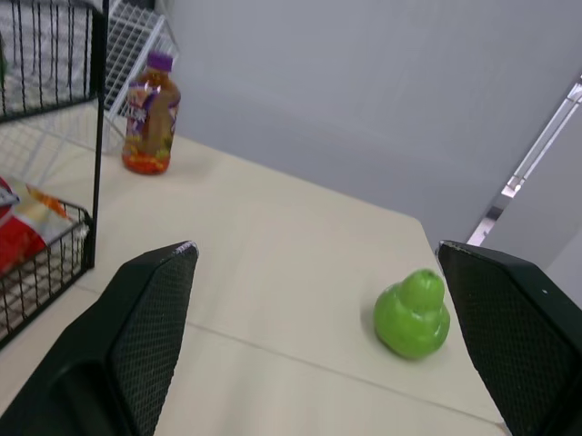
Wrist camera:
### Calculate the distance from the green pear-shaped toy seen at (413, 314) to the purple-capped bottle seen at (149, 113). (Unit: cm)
37.2

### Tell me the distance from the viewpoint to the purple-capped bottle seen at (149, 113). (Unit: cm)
43.0

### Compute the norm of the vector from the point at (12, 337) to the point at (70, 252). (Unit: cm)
7.1

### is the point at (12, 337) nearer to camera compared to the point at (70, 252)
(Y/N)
Y.

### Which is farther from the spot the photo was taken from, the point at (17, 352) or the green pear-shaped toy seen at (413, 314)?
green pear-shaped toy seen at (413, 314)

